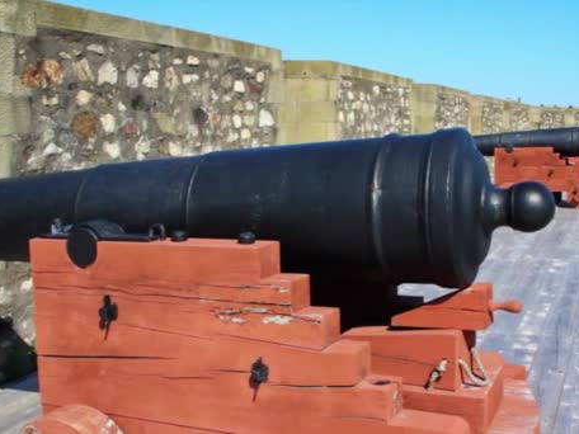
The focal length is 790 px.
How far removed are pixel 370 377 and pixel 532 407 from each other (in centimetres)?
63

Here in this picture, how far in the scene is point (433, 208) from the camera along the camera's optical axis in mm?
1828

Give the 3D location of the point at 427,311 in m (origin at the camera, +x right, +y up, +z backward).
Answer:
(0.37, -0.25, -2.09)

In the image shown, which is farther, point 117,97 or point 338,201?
point 117,97

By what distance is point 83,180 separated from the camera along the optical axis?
2.32m

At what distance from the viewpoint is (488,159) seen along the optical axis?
12710mm

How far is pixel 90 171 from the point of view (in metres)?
2.33

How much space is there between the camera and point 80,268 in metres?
2.17

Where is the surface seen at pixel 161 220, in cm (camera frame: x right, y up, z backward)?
(-35, -1, -219)

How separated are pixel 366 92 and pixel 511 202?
20.0ft

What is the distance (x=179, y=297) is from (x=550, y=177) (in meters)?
8.30

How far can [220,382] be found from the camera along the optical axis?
2.01 meters

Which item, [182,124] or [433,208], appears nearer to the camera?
[433,208]

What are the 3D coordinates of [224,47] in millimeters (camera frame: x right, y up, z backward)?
(-421, 1093, -5138)

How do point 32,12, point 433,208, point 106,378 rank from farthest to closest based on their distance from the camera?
point 32,12, point 106,378, point 433,208

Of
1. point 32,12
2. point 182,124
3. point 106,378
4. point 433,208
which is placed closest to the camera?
point 433,208

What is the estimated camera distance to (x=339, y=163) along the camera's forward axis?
1985 mm

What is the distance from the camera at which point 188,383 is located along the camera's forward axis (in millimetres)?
2065

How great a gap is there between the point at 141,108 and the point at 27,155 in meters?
0.94

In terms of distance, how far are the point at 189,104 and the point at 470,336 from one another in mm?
3032

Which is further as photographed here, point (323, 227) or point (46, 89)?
point (46, 89)

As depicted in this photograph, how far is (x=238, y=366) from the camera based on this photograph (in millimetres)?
1979

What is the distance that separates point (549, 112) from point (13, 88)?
18.2 meters
